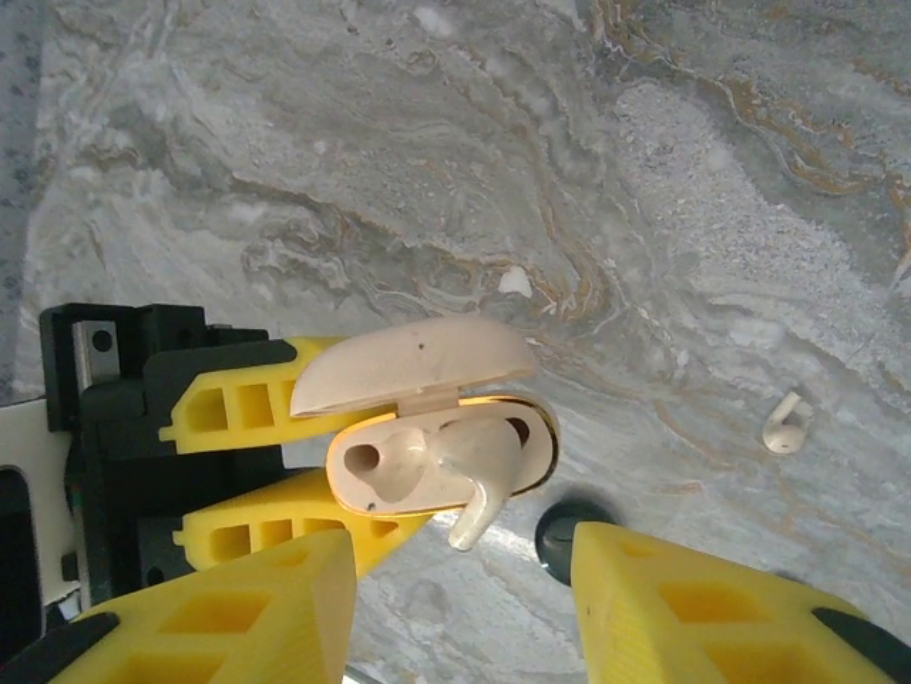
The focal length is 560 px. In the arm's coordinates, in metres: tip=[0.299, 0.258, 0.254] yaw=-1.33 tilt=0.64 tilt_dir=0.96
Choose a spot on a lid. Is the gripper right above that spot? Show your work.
Lid: at (432, 356)
Going straight down, the gripper lands at: (512, 517)
Error right in the picture: about -0.011 m
Error up in the picture: about 0.034 m
Picture right, in the arm's axes = (cos(yaw), sin(yaw)) = (cos(-1.33), sin(-1.33)) = (0.238, -0.971)
Picture up, in the arm's axes = (-sin(yaw), cos(yaw)) = (0.971, 0.238)
Move = error right * picture right + error up * picture up = -0.011 * (0.238, -0.971) + 0.034 * (0.971, 0.238) = (0.030, 0.019) m
New position = tip + move = (0.299, 0.258) + (0.030, 0.019) = (0.329, 0.277) m
Length of the move = sqrt(0.030^2 + 0.019^2) = 0.036 m
Lined up (within 0.02 m)? 0.036 >= 0.02, so no
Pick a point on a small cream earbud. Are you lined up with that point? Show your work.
Small cream earbud: at (783, 438)
Going straight down, the gripper lands at: (512, 517)
Error right in the picture: about 0.064 m
Error up in the picture: about -0.009 m (measured in the arm's xy plane; from this camera angle, the point appears above the landing spot)
Picture right, in the arm's axes = (cos(yaw), sin(yaw)) = (cos(-1.33), sin(-1.33)) = (0.238, -0.971)
Picture up, in the arm's axes = (-sin(yaw), cos(yaw)) = (0.971, 0.238)
Move = error right * picture right + error up * picture up = 0.064 * (0.238, -0.971) + (-0.009) * (0.971, 0.238) = (0.006, -0.064) m
New position = tip + move = (0.299, 0.258) + (0.006, -0.064) = (0.305, 0.194) m
Length of the move = sqrt(0.006^2 + (-0.064)^2) = 0.064 m
Lined up (within 0.02 m)? 0.064 >= 0.02, so no
